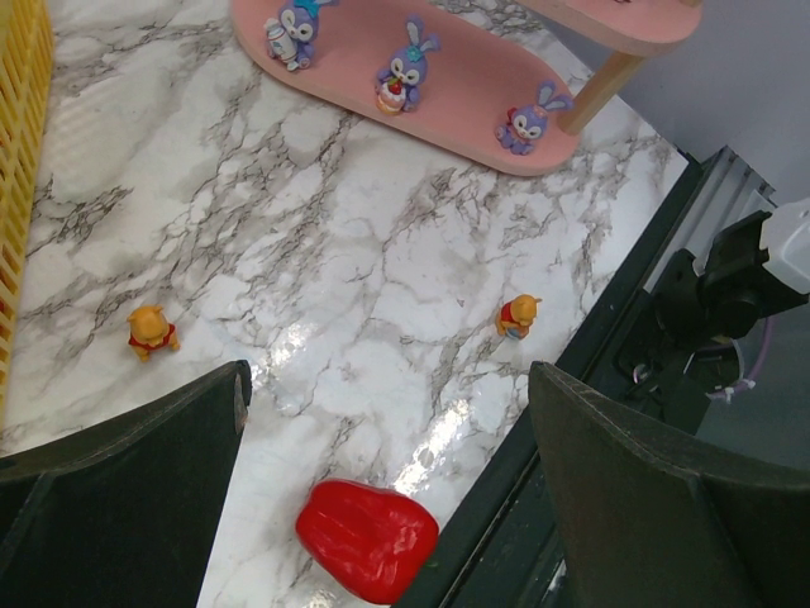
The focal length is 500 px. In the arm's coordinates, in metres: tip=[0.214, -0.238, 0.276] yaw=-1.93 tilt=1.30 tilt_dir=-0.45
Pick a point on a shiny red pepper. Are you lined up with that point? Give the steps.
Shiny red pepper: at (372, 537)
Going straight down, the gripper lands at: (295, 464)
Error right in the image ≈ 0.048 m
Error up in the image ≈ -0.050 m
Image right, in the arm's axes = (cos(yaw), sin(yaw)) = (cos(-1.93), sin(-1.93)) = (-0.352, -0.936)
Image up, in the arm's axes = (-sin(yaw), cos(yaw)) = (0.936, -0.352)
Move = error right × image right + error up × image up = 0.048 × (-0.352, -0.936) + (-0.050) × (0.936, -0.352) = (-0.064, -0.027) m
Goal = tip + move = (0.214, -0.238) + (-0.064, -0.027) = (0.150, -0.265) m
Length of the move = √((-0.064)² + (-0.027)²) = 0.069 m
Lined up (within 0.02 m)? 0.069 ≥ 0.02, so no
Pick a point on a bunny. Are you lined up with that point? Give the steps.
Bunny: at (527, 120)
Going straight down, the gripper lands at: (295, 464)
Error right in the image ≈ 0.188 m
Error up in the image ≈ 0.319 m
Image right, in the arm's axes = (cos(yaw), sin(yaw)) = (cos(-1.93), sin(-1.93)) = (-0.352, -0.936)
Image up, in the arm's axes = (-sin(yaw), cos(yaw)) = (0.936, -0.352)
Move = error right × image right + error up × image up = 0.188 × (-0.352, -0.936) + 0.319 × (0.936, -0.352) = (0.232, -0.288) m
Goal = tip + move = (0.214, -0.238) + (0.232, -0.288) = (0.446, -0.526) m
Length of the move = √(0.232² + (-0.288)²) = 0.370 m
Lined up (within 0.02 m)? 0.370 ≥ 0.02, so no
